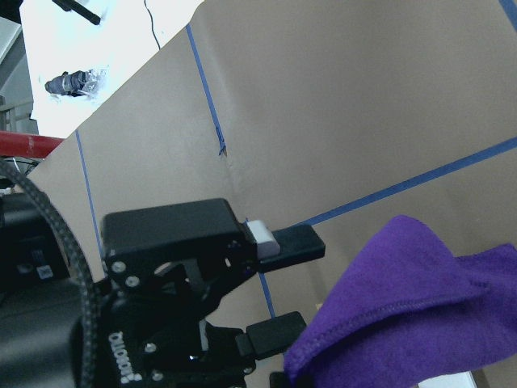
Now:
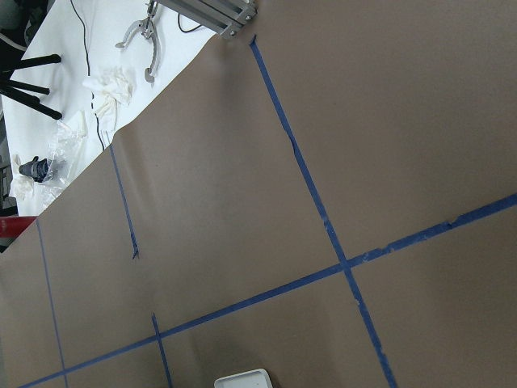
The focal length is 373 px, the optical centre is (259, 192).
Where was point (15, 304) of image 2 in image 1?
hidden
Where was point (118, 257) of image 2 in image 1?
[194, 158]
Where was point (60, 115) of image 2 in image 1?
[98, 20]
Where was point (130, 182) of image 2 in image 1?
[216, 64]
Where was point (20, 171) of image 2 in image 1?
[47, 88]
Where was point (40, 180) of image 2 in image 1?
[74, 94]
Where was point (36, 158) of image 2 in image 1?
[66, 73]
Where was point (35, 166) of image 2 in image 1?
[67, 79]
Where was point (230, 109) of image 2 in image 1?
out of view
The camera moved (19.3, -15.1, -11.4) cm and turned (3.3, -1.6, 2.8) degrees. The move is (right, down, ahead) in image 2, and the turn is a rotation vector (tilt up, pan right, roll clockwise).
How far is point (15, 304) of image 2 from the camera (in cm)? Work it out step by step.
Match in image 1: hidden, so can't triangulate
Estimated depth ≈ 110.8 cm
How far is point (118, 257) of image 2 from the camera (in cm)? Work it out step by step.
Match in image 1: (194, 158)
Lens distortion: small
Corrected for the turn = (194, 158) rotated by (-3.3, 1.6, -2.8) degrees = (204, 183)
Disparity in x = 204 - 118 = 86 px
Pixels from centre = 204 - 259 = -55 px
Depth = (focal length * move right - pixels from centre * move ahead) / disparity = (373 * 19.3 - (-55) * (-11.4)) / 86 = (7198.9 - 627) / 86 = 6571.9 / 86 = 76.4 cm
